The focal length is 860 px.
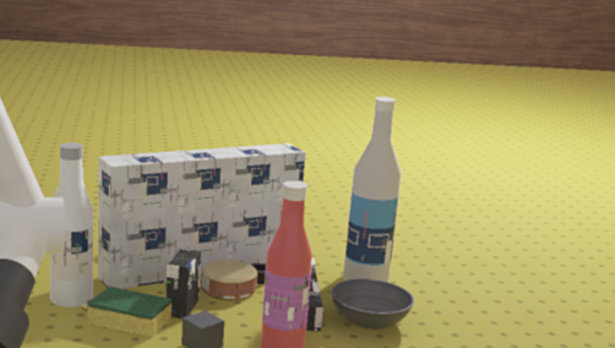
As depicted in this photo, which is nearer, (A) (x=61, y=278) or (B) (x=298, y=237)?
(B) (x=298, y=237)

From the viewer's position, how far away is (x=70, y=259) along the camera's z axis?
1.210m

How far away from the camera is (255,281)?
51.82 inches

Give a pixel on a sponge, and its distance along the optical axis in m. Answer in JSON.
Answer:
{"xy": [129, 311], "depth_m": 1.157}

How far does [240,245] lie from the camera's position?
4.573 feet

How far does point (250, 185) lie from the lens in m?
1.372

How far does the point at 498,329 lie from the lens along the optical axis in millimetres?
1277

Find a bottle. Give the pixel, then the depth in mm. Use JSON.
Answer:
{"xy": [79, 234], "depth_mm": 1204}

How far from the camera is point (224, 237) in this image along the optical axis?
137.3 cm

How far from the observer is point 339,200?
1.822 metres

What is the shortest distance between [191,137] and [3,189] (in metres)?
1.322

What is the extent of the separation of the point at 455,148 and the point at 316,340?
49.48 inches

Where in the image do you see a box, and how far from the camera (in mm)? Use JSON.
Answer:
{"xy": [189, 207], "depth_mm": 1325}

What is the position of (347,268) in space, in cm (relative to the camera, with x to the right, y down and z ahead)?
(6.4, 15.4, 139.4)

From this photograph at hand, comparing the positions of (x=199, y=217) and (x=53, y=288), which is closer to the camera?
(x=53, y=288)

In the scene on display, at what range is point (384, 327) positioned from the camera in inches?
48.29

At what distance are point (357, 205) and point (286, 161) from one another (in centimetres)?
13.8

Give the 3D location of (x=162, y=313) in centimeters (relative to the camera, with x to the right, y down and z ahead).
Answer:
(-20.0, 19.1, 118.0)

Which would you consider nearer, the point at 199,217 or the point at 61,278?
the point at 61,278

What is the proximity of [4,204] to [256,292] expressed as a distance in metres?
0.505
